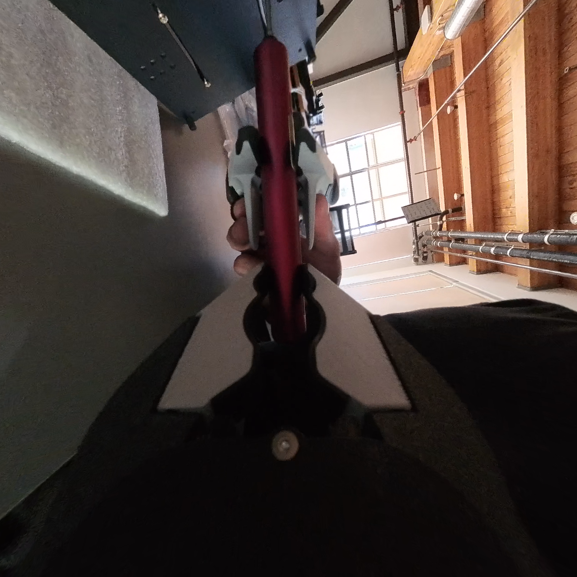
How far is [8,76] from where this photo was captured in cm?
9.9

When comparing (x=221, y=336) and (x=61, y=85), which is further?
(x=61, y=85)

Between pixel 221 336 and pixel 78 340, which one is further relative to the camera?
pixel 78 340

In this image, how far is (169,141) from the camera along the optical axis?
0.677 feet

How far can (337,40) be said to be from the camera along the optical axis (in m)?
4.942

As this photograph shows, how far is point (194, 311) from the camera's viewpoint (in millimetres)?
198

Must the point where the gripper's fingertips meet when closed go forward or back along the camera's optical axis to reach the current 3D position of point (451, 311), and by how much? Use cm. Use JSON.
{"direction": "forward", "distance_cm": 12.7}

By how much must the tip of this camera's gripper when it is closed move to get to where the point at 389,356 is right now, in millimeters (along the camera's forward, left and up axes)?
(-75, -32, -36)

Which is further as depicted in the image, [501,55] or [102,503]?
[501,55]

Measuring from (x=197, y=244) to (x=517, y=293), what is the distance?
4159 mm

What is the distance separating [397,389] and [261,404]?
0.162m

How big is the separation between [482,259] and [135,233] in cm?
451.4

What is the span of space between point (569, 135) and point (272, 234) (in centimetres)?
413.8

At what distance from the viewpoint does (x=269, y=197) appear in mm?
129

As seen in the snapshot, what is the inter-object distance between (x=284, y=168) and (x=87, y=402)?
5.76 inches

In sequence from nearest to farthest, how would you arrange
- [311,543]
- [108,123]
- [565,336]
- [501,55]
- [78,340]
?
[311,543]
[78,340]
[108,123]
[565,336]
[501,55]

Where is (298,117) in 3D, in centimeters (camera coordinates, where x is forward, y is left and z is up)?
(24.2, -1.0, 17.1)

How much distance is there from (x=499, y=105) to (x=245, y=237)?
4983mm

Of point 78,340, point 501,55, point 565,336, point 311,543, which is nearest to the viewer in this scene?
point 311,543

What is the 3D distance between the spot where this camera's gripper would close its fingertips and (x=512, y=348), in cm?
21.2

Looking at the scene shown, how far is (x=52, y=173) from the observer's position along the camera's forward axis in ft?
0.365

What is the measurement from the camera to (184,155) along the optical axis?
22.6 centimetres

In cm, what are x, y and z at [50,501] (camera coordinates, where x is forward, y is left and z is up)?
(9.0, 8.9, -7.9)

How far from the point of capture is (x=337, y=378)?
7.0cm

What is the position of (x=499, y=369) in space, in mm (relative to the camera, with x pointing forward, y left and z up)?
(197, -172, -66)

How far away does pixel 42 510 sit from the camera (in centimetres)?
8.7

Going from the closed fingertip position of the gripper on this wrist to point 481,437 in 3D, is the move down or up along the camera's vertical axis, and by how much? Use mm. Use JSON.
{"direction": "down", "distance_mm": 50}
